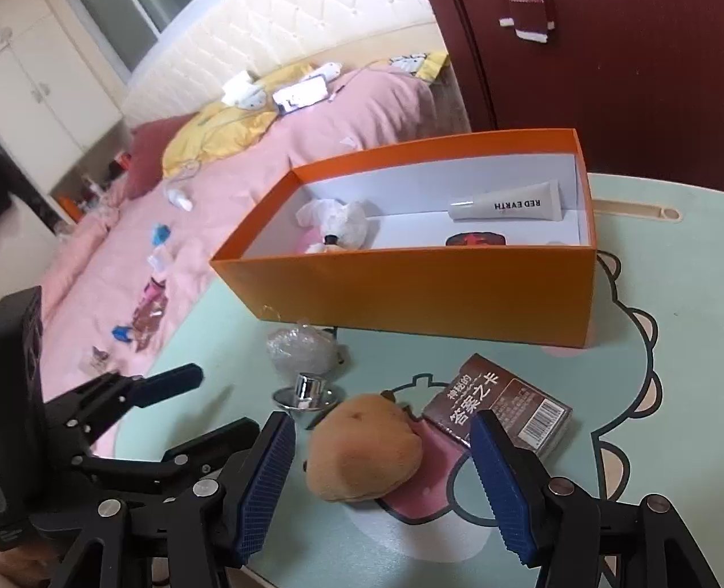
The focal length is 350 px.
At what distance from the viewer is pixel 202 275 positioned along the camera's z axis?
19.43 inches

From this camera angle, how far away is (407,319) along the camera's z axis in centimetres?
19.9

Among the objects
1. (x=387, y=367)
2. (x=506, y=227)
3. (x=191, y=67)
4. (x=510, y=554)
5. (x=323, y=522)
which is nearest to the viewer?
(x=510, y=554)

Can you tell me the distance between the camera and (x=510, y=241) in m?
0.228

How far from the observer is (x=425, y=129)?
67.9 centimetres

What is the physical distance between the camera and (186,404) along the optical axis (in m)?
0.256

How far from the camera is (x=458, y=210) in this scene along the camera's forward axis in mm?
258

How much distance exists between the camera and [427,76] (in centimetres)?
69.0

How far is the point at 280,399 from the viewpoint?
0.656ft

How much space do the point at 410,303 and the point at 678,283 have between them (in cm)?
17.0

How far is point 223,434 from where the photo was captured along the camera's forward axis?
15.7 centimetres

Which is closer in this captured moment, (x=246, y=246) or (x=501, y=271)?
(x=501, y=271)

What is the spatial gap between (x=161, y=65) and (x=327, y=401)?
65.85 inches

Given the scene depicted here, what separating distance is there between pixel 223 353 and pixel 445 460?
0.670 ft

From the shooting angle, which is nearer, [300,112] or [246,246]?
[246,246]

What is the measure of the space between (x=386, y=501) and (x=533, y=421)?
3.09 inches

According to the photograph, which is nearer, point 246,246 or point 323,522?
point 323,522

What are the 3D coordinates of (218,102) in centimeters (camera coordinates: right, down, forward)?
(-51.5, -69.1, 104.6)

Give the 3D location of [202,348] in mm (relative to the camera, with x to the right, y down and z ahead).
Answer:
(-146, 47, 296)

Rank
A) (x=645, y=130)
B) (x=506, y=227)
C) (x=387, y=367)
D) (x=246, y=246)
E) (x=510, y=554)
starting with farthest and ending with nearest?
(x=645, y=130)
(x=246, y=246)
(x=506, y=227)
(x=387, y=367)
(x=510, y=554)

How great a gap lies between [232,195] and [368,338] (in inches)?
21.89

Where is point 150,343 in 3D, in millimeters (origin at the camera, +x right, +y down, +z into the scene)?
(-317, 66, 453)

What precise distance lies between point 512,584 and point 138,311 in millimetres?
646
